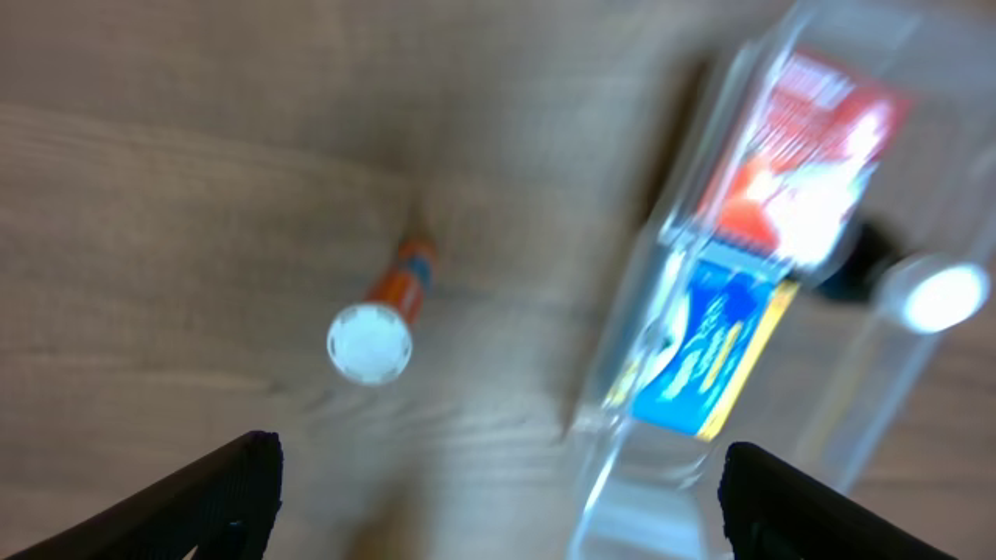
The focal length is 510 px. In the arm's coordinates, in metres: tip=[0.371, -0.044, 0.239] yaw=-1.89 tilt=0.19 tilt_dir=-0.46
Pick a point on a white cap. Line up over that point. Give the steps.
White cap: at (368, 343)
Going straight down, the gripper lands at: (488, 235)
Gap right in the image ~ -0.049 m
Gap up in the image ~ -0.020 m
Image right, in the arm's axes = (cos(yaw), sin(yaw)) = (cos(-1.89), sin(-1.89)) = (-0.314, -0.949)
Image up, in the arm's axes = (-sin(yaw), cos(yaw)) = (0.949, -0.314)
Move = gap right * image right + gap up * image up = -0.049 * (-0.314, -0.949) + (-0.020) * (0.949, -0.314) = (-0.004, 0.053) m
New position = tip + move = (0.371, -0.044) + (-0.004, 0.053) = (0.367, 0.009) m
Length of the move = sqrt((-0.004)**2 + 0.053**2) = 0.053 m
Lined up before moving (within 0.02 m)? 0.053 >= 0.02, so no
